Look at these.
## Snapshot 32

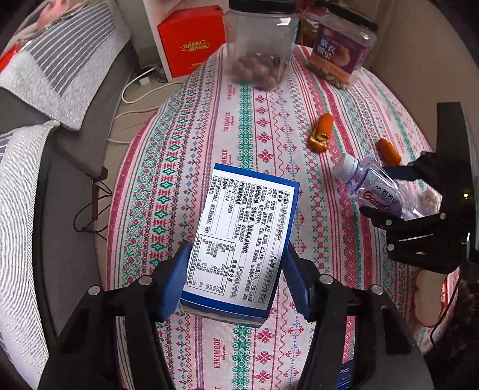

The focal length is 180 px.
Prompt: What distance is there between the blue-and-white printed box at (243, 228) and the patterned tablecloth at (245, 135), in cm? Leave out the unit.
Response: 15.8

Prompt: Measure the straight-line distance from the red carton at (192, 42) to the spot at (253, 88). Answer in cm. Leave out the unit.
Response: 56.5

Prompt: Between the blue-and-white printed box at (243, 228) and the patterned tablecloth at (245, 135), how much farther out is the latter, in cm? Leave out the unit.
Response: 12.3

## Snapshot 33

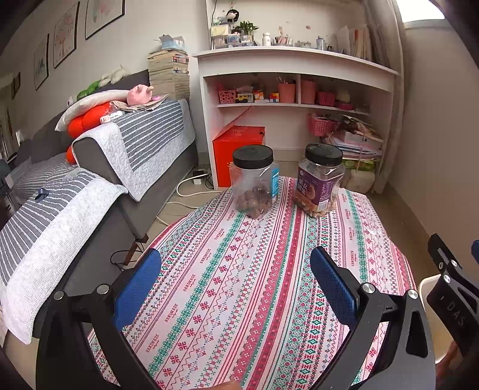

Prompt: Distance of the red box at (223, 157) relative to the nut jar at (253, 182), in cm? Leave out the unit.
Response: 61.0

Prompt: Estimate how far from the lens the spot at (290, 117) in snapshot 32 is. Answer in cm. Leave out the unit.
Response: 23.7

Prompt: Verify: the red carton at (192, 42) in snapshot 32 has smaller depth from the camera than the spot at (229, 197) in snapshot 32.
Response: nope

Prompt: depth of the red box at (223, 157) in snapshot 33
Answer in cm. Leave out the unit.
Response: 97.8

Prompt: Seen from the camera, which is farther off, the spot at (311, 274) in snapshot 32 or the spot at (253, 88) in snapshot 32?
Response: spot at (253, 88) in snapshot 32

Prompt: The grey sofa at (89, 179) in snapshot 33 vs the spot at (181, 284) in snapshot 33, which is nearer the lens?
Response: spot at (181, 284) in snapshot 33

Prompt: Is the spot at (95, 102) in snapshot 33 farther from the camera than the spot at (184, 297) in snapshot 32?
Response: yep

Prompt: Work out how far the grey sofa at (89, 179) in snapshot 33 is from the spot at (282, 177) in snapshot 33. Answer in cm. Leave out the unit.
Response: 64.2

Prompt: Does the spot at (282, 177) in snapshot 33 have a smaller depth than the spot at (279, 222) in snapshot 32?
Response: nope

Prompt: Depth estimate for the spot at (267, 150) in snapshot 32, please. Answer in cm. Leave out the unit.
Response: 21.8

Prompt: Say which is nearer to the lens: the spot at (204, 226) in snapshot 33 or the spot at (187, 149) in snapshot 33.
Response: spot at (204, 226) in snapshot 33

